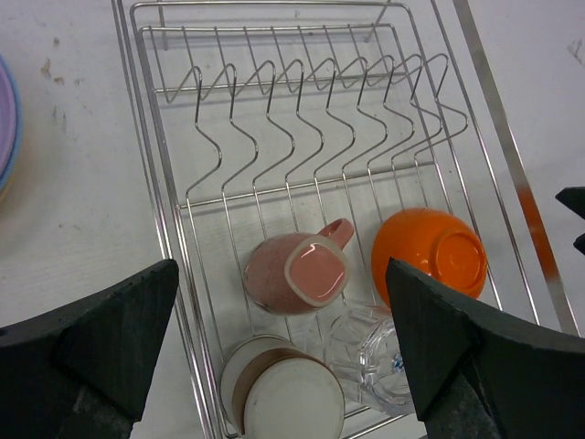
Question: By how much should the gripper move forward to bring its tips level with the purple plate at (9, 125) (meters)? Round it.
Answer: 0.14

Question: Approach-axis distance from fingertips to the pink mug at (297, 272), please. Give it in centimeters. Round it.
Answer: 5

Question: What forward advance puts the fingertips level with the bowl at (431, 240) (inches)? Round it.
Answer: 5

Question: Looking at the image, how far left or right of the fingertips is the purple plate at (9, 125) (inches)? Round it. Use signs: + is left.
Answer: 8

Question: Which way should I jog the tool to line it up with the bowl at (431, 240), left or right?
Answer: right

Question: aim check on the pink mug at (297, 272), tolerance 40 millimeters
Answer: No

